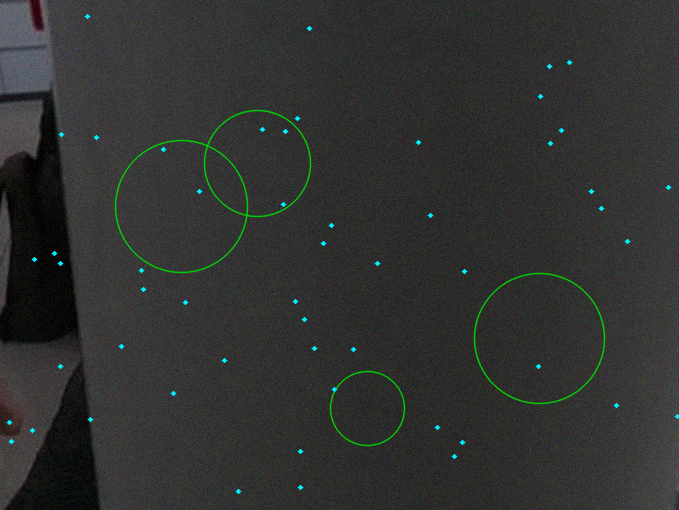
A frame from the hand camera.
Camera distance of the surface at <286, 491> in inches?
approx. 2.1 inches
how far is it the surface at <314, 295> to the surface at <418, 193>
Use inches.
approx. 0.3 inches
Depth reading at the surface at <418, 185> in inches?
approx. 1.9 inches
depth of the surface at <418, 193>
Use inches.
approx. 1.9 inches
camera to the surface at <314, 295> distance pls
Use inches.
approx. 1.9 inches
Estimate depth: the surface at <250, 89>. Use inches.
approx. 1.8 inches
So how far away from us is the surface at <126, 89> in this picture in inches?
approx. 1.9 inches
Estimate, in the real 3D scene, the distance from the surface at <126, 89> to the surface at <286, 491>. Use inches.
approx. 1.1 inches
